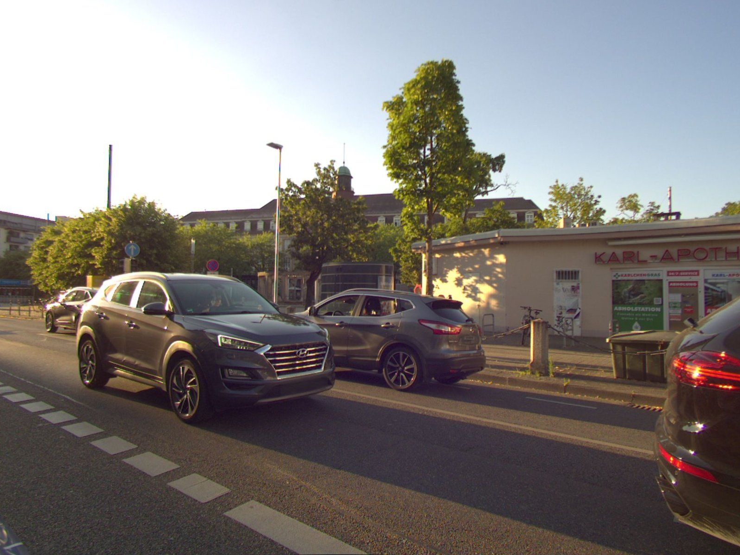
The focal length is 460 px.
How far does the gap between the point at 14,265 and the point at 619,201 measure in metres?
76.0

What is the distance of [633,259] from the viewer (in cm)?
1695

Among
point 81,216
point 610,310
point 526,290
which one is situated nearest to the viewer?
point 610,310

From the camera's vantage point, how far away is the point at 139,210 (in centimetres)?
2800

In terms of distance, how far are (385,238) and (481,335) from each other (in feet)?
212

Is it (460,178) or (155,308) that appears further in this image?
(460,178)

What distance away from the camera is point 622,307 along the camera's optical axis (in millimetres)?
17249

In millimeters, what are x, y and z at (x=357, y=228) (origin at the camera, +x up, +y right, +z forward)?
(2572, -699, 24953)

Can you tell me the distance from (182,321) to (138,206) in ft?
87.3

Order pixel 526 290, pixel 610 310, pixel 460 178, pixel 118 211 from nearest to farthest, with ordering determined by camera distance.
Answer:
pixel 460 178 < pixel 610 310 < pixel 526 290 < pixel 118 211

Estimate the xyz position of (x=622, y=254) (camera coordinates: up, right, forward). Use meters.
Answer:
(0.80, 9.07, 17.23)

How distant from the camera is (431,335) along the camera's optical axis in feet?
23.0

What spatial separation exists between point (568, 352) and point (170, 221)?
78.8ft

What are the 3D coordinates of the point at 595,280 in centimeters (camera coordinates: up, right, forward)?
(-9, 831, 1760)

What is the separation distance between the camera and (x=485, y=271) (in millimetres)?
19690

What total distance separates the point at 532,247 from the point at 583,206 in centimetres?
1612

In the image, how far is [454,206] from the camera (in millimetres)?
11629

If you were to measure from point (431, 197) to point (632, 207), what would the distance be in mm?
36818

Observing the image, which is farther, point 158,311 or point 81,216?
point 81,216

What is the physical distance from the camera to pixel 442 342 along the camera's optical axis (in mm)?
6907

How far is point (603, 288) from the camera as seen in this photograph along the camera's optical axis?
17.5 meters

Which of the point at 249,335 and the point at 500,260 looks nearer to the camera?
the point at 249,335

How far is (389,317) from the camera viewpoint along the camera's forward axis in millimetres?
7503
